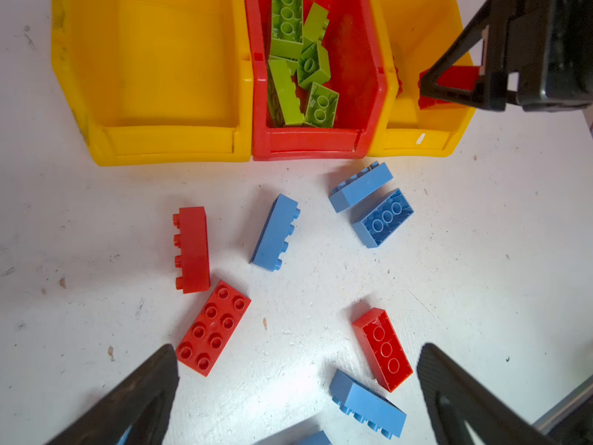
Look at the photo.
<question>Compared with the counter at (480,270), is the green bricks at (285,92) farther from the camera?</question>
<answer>No.</answer>
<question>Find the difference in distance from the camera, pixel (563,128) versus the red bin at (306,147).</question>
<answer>19.4 cm behind.</answer>
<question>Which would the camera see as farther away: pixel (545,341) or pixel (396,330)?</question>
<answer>The more distant is pixel (545,341).</answer>
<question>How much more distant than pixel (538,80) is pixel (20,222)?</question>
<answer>5.5 cm, approximately.</answer>
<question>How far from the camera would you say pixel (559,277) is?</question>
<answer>Roughly 36.6 cm.</answer>
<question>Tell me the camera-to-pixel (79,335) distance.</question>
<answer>The camera is 19.6 cm from pixel (79,335).</answer>
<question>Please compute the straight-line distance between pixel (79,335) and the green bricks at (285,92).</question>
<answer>They're about 25.9 cm apart.</answer>
